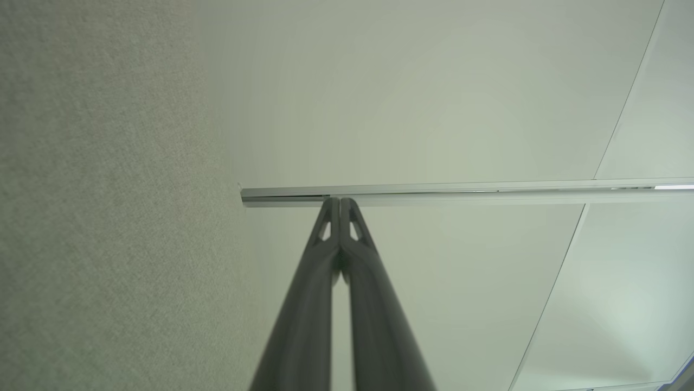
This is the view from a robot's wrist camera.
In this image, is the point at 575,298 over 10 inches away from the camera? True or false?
True
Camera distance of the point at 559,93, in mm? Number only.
630
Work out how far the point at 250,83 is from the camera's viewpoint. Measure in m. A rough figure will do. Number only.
0.62
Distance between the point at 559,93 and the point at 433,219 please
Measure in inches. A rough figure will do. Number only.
17
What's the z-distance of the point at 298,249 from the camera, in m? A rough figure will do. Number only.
0.81
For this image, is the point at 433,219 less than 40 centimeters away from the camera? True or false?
False
